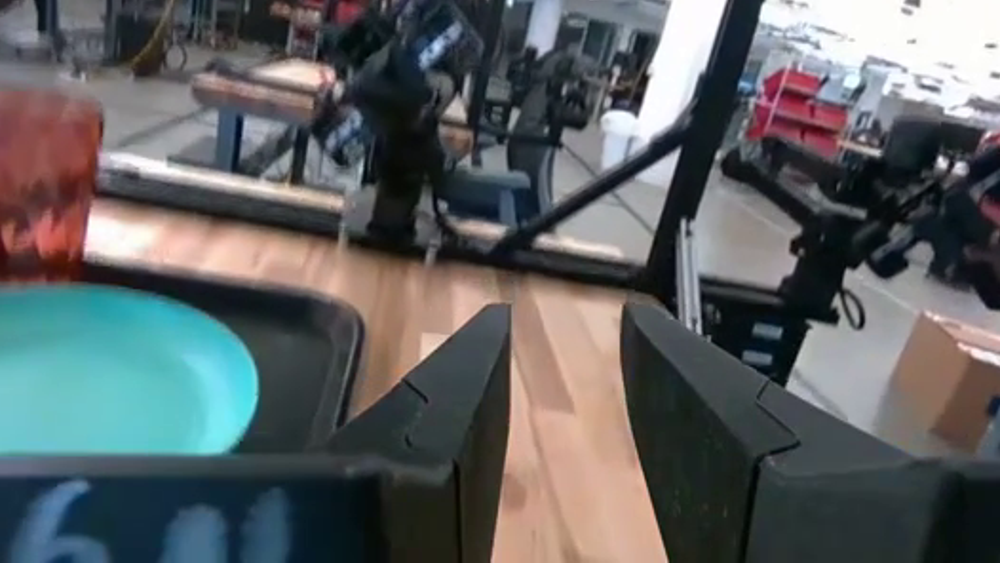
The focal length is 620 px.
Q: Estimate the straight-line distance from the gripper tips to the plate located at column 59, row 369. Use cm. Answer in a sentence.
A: The distance separating the plate from the fingertips is 43.5 cm.
